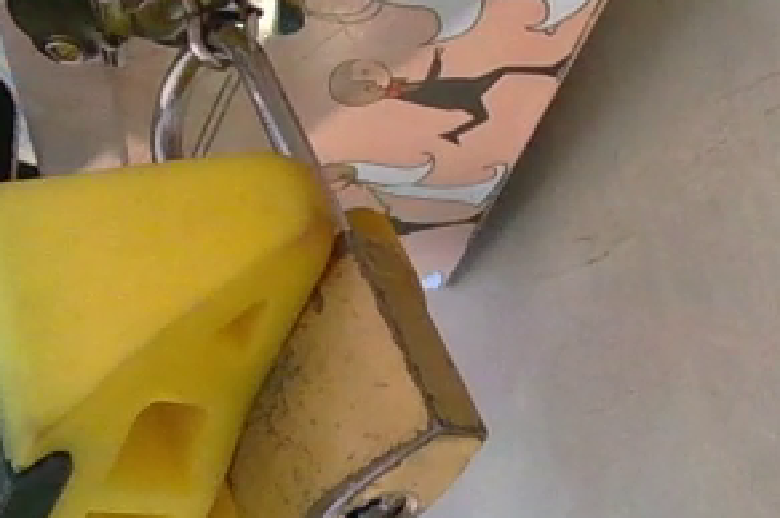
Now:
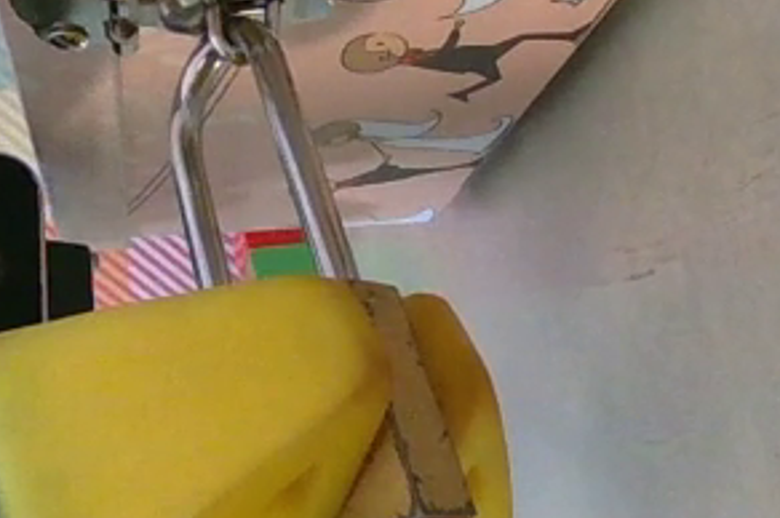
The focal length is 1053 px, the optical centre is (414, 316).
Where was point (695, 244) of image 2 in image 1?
[650, 220]
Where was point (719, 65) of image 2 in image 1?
[682, 62]
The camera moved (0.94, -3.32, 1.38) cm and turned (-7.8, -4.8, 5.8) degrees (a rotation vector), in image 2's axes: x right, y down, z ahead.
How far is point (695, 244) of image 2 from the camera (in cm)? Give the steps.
In image 1: (650, 220)
Lens distortion: small
With the camera's turn undone = (650, 220) rotated by (7.8, 4.8, -5.8) degrees = (733, 40)
Parallax in y = 40 − 244 = -204 px
Pixels from centre = 40 − 316 = -276 px
Depth = (focal length × move down − pixels from centre × move ahead) / parallax = (1053 × (-3.32) − (-276) × 1.38) / (-204) = (-3495.96 − (-380.88)) / (-204) = -3115.08 / (-204) = 15.3 cm
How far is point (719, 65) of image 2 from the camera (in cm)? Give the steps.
In image 1: (682, 62)
Lens distortion: small
With the camera's turn undone = (682, 62) rotated by (7.8, 4.8, -5.8) degrees = (756, -137)
Parallax in y = -137 − 65 = -202 px
Pixels from centre = -137 − 316 = -453 px
Depth = (focal length × move down − pixels from centre × move ahead) / parallax = (1053 × (-3.32) − (-453) × 1.38) / (-202) = (-3495.96 − (-625.14)) / (-202) = -2870.82 / (-202) = 14.2 cm
